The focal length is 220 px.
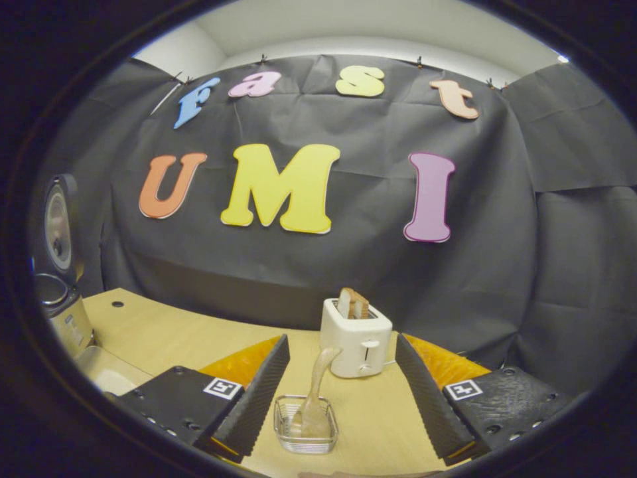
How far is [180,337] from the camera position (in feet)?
1.50

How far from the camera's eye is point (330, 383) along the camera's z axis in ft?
1.13

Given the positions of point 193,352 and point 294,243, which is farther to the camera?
point 294,243

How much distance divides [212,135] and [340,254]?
0.72m

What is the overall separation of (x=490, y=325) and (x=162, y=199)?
1331mm

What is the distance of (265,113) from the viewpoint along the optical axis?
2.276 ft

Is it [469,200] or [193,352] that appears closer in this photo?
[193,352]

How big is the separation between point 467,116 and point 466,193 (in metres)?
0.40

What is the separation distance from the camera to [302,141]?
0.67 m

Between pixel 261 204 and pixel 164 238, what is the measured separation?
412mm

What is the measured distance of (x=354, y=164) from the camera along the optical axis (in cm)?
63.9

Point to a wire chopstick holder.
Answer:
(305, 423)

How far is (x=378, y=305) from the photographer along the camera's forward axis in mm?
619

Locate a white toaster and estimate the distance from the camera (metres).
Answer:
(357, 339), 0.355 metres

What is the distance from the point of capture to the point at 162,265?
0.66 meters

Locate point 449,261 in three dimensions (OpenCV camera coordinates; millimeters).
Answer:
(405, 70, 589)

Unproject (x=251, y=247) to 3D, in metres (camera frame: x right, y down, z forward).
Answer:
(-0.201, 0.026, 0.639)

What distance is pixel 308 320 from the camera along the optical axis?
618 mm
